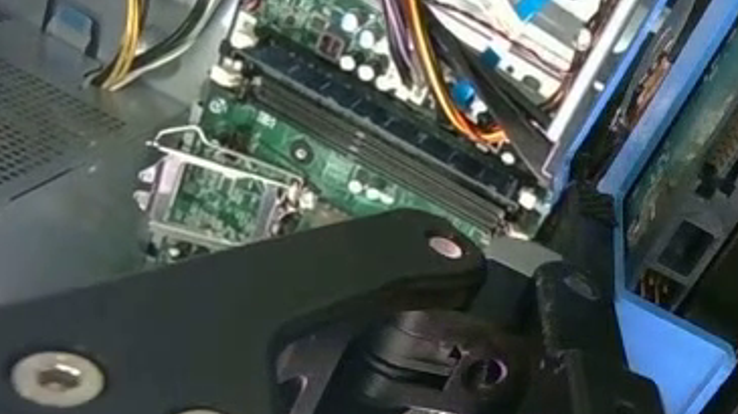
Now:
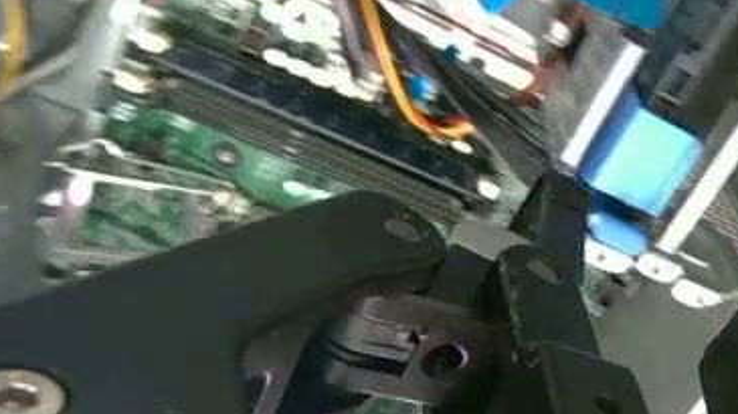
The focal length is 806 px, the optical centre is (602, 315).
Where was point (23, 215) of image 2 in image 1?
[125, 188]
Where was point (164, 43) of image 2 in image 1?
[251, 42]
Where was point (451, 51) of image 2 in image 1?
[490, 56]
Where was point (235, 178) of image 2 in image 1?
[307, 174]
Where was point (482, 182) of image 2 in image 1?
[523, 193]
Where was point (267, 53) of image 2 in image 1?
[343, 60]
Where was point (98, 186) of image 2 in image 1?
[188, 169]
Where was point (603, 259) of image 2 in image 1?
hidden
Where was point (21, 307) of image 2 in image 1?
on the gripper
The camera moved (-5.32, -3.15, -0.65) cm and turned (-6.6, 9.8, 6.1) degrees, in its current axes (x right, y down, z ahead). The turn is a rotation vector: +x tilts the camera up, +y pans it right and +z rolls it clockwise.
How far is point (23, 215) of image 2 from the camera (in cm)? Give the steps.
Same point in image 1: (125, 188)
Lens distortion: too large to triangulate
Depth ≈ 31.2 cm
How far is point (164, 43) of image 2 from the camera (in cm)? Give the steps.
Same point in image 1: (251, 42)
Lens distortion: small
With the camera's turn undone = (251, 42) rotated by (6.6, -9.8, -6.1) degrees = (11, -47)
Disparity in x = 11 - 164 = -153 px
Pixels from centre = 11 - 602 = -591 px
Depth = (focal length × move right - pixels from centre × move ahead) / disparity = (806 × (-5.32) - (-591) × (-0.65)) / (-153) = (-4287.92 - 384.15) / (-153) = -4672.07 / (-153) = 30.5 cm
